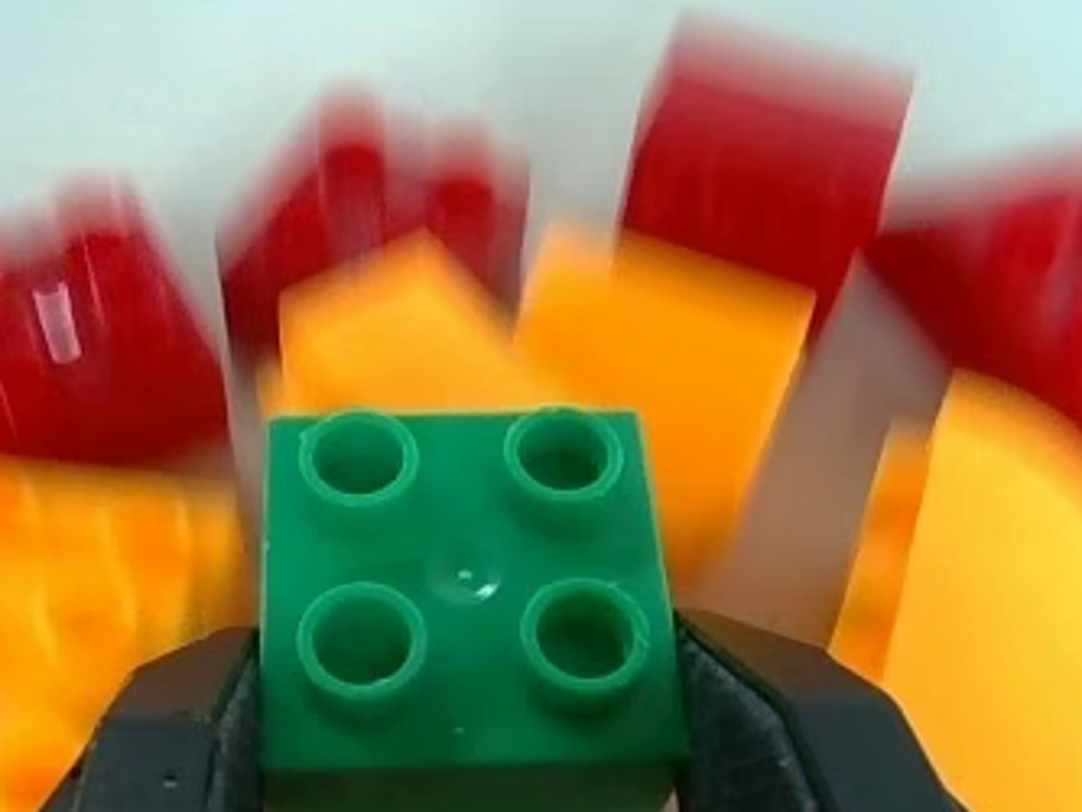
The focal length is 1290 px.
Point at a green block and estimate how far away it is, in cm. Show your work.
Position in the image: (463, 641)
Opposite edges: (261, 664), (674, 652)
Size in pixels = sqrt((674 - 261)^2 + (664 - 652)^2) = 413 px
Real size ≈ 2.9 cm
Distance = focal length * real size / size in pixels = 1290 * 2.9 / 413 = 9.1 cm
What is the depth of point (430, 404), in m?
0.128
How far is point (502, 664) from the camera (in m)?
0.090
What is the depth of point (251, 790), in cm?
8.4
